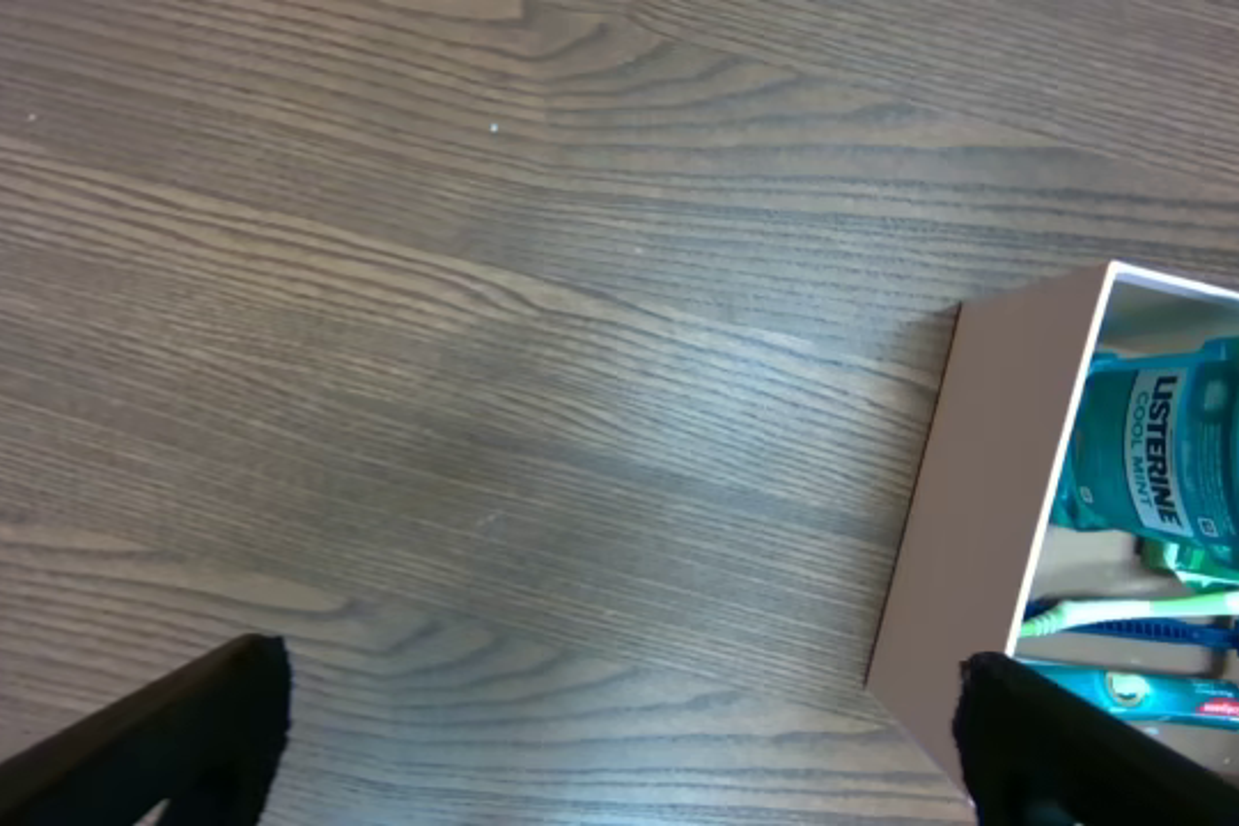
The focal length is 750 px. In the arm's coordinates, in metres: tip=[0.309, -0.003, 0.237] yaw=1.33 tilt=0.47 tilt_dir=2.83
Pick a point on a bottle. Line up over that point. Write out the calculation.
Bottle: at (1210, 434)
Going straight down, the gripper lands at: (597, 495)
Gap right in the picture ≈ 0.189 m
Gap up in the picture ≈ 0.031 m
Picture right, in the arm's axes = (cos(yaw), sin(yaw)) = (cos(1.33), sin(1.33)) = (0.238, 0.971)
Picture up, in the arm's axes = (-sin(yaw), cos(yaw)) = (-0.971, 0.238)
Move = gap right × picture right + gap up × picture up = 0.189 × (0.238, 0.971) + 0.031 × (-0.971, 0.238) = (0.015, 0.191) m
Goal = tip + move = (0.309, -0.003) + (0.015, 0.191) = (0.324, 0.188) m
Distance to move = √(0.015² + 0.191²) = 0.192 m
Lined up before the move (within 0.02 m)? 0.192 ≥ 0.02, so no
